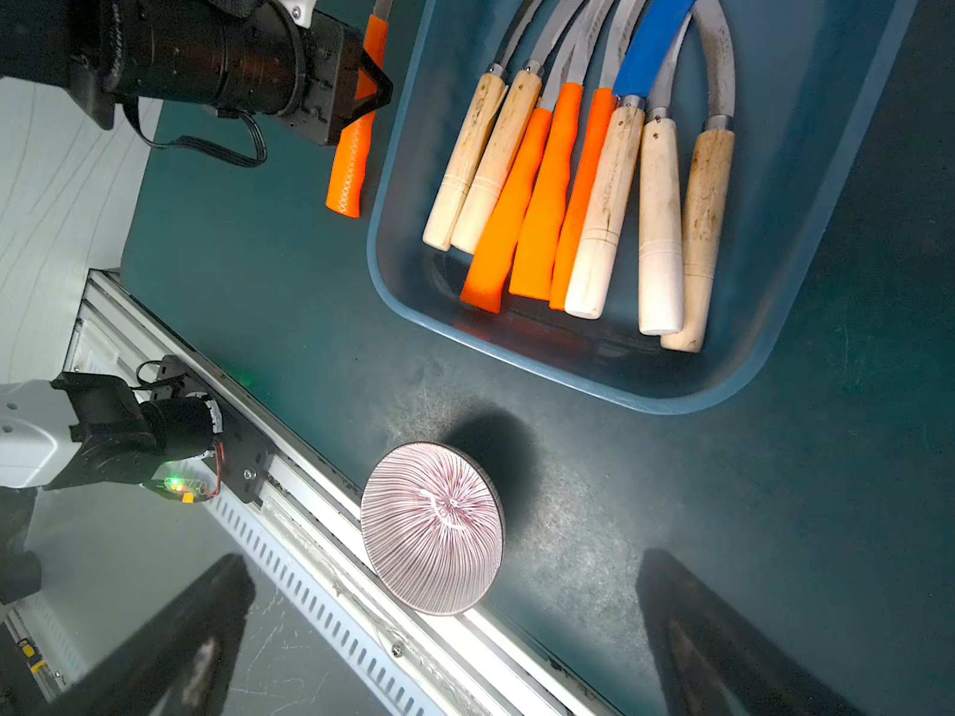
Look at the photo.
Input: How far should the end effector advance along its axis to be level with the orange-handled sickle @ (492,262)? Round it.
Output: Around 24 centimeters forward.
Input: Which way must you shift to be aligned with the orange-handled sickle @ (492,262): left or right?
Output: Right, judging by the image.
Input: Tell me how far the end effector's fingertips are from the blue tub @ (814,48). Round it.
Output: About 35 centimeters from the blue tub.
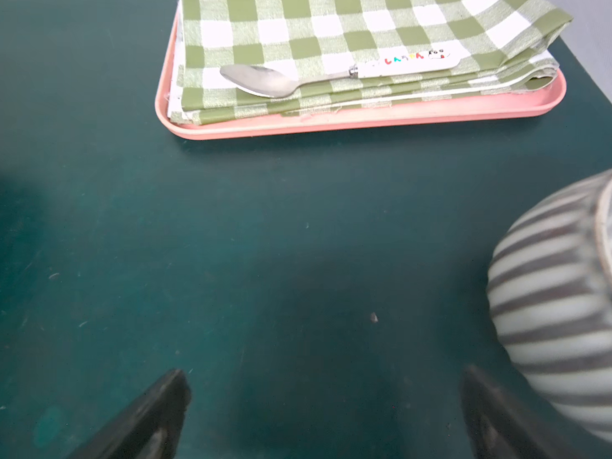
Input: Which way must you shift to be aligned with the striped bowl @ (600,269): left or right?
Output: Right, judging by the image.
